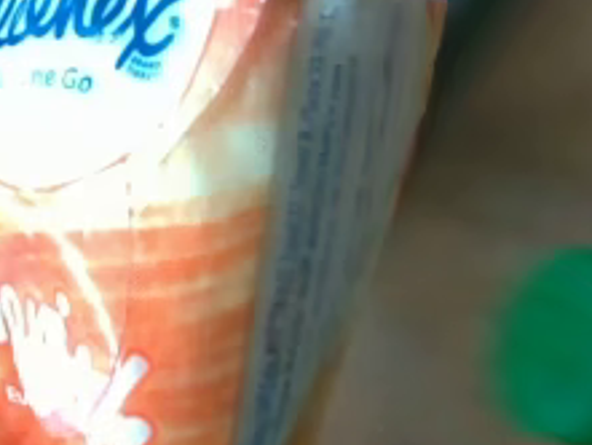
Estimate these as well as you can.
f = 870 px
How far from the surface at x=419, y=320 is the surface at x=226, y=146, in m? I get 0.450 m.
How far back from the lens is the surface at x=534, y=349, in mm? 299 mm or so.
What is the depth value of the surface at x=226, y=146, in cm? Close to 7.4 cm.
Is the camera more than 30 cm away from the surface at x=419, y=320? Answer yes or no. yes
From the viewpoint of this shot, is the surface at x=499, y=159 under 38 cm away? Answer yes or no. no
